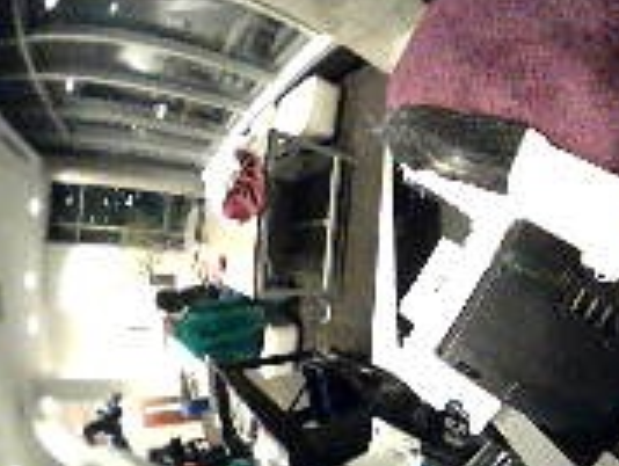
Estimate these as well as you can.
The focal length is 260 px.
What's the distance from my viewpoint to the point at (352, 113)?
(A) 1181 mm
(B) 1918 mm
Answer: (B) 1918 mm
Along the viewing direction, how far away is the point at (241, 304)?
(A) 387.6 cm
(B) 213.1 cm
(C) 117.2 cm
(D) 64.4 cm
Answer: (B) 213.1 cm
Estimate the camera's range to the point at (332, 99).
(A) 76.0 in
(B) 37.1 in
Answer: (A) 76.0 in
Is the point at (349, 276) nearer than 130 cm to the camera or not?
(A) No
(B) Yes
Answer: (A) No
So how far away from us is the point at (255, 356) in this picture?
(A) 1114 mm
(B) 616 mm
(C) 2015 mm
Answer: (C) 2015 mm
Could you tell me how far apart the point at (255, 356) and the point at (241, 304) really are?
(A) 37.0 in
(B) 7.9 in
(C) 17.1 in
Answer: (C) 17.1 in
